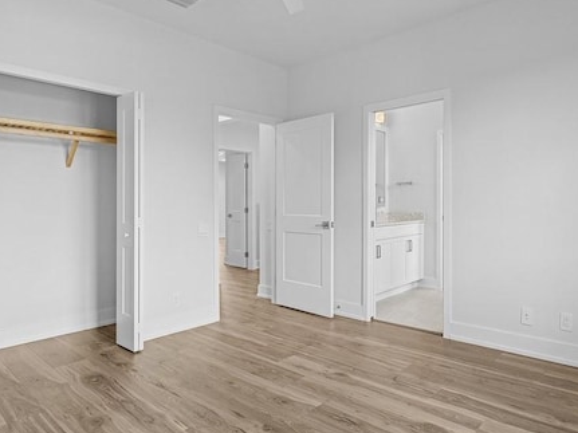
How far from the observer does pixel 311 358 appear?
11.1 ft

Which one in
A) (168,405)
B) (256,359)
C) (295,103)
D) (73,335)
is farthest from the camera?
(295,103)

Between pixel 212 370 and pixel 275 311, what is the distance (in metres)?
1.72

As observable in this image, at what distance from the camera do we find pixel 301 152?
4847mm

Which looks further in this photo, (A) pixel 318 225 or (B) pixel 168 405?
(A) pixel 318 225

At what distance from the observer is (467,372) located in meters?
3.02

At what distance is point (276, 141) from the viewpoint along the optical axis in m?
5.12

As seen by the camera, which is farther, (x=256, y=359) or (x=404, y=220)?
(x=404, y=220)

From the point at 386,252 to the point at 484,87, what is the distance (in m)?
2.42

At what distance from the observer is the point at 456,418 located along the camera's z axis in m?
2.38

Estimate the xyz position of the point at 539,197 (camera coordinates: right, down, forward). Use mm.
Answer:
(1986, -149, 3216)

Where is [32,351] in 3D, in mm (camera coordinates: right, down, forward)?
(-2091, 1107, 3658)

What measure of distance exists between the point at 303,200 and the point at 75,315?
2.56m

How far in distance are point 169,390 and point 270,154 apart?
11.1ft

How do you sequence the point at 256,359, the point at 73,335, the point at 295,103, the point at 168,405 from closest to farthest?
the point at 168,405 → the point at 256,359 → the point at 73,335 → the point at 295,103

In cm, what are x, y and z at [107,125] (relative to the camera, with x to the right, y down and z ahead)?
(-184, -94, 442)

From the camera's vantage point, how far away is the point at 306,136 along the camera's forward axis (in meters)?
4.78

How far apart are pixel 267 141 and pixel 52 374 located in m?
3.47

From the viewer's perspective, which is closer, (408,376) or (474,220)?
(408,376)

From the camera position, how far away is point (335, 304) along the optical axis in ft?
15.4

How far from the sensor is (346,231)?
182 inches

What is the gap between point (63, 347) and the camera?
3749mm

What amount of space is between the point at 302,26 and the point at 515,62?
6.38 feet
